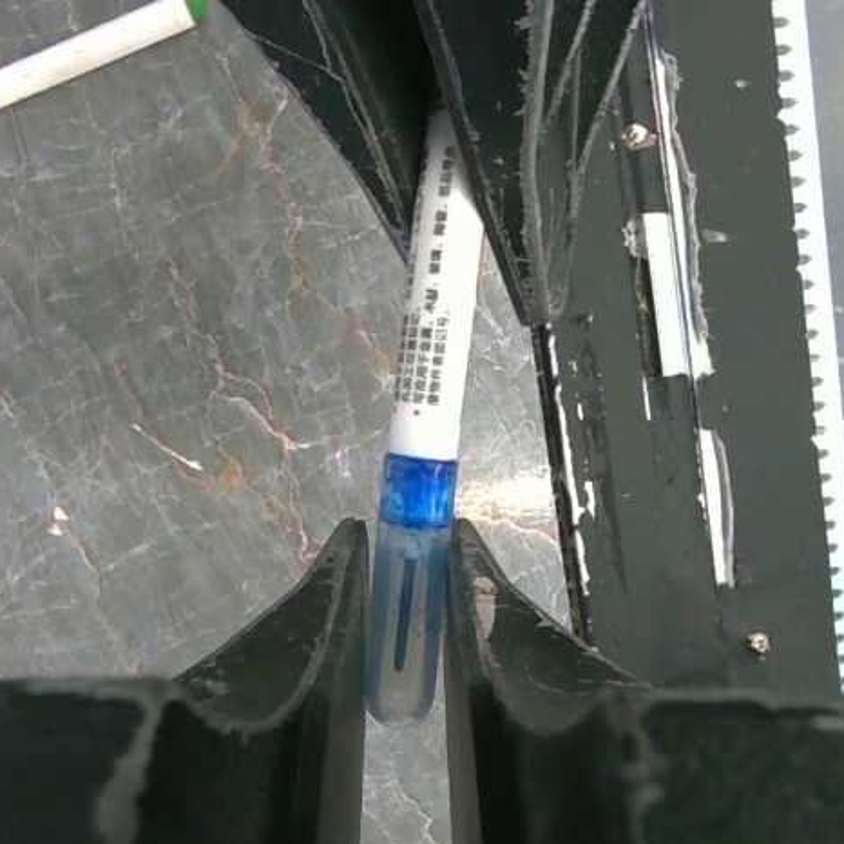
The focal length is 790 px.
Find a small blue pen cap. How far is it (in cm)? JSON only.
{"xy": [417, 498], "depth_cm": 12.0}
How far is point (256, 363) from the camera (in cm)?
32.6
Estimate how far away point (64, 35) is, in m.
0.30
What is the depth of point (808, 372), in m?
0.34
